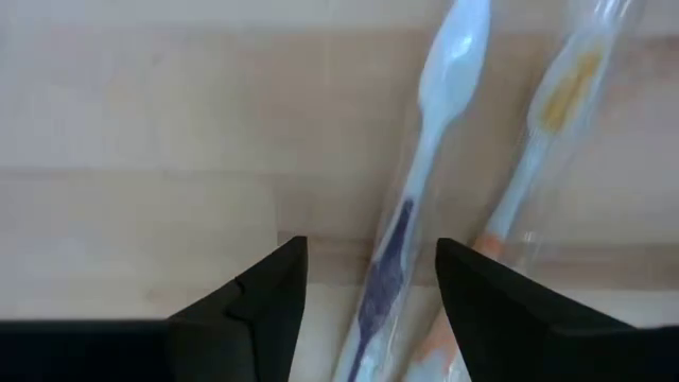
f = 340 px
you're the gripper. is the white toothbrush at pixel (x=451, y=72) less than 0.03 m from your fingertips? (Y/N)
=> N.
